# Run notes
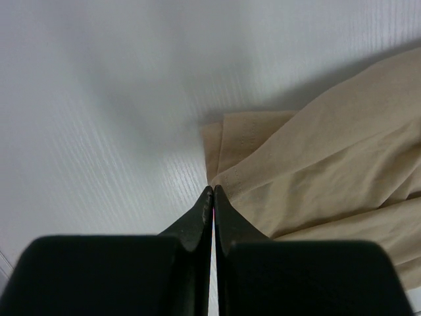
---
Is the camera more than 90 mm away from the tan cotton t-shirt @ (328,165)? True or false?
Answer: True
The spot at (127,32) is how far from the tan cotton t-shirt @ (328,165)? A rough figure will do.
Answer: 181 mm
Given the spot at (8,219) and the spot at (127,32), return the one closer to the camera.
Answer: The spot at (127,32)
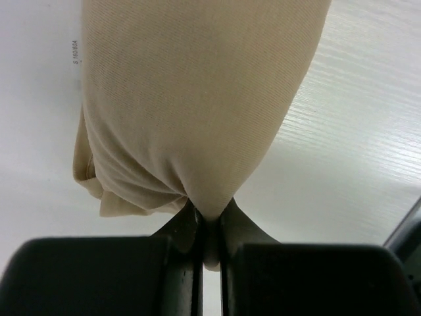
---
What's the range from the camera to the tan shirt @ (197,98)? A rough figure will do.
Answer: 110 mm
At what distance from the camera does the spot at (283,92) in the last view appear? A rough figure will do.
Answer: 113 mm
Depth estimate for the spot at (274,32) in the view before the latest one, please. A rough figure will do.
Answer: 178 mm
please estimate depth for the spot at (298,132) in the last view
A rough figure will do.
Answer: 173 mm
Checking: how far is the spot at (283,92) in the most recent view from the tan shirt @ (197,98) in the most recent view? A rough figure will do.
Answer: 38 mm
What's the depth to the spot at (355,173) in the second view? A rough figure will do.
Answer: 186 mm
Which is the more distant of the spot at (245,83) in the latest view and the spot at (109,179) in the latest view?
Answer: The spot at (109,179) in the latest view
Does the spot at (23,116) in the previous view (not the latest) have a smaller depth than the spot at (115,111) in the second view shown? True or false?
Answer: False
